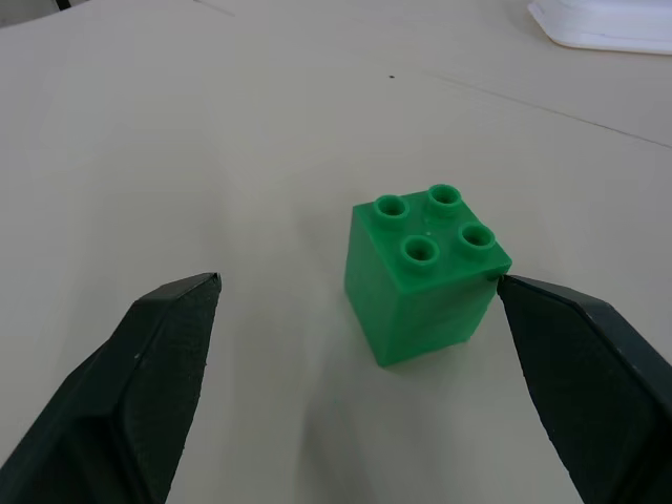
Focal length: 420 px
lens-to-spot at pixel 167,349 distance: 6.8 centimeters
depth of the spot at pixel 340,303: 14.3 centimeters
sensor-to-green brick near 422,271 distance: 10.3 centimeters
range the spot at pixel 437,422 to the green brick near 422,271: 4.5 centimeters
the spot at pixel 420,352 range from camera: 12.9 centimeters
the spot at pixel 366,404 depth estimate: 12.0 centimeters
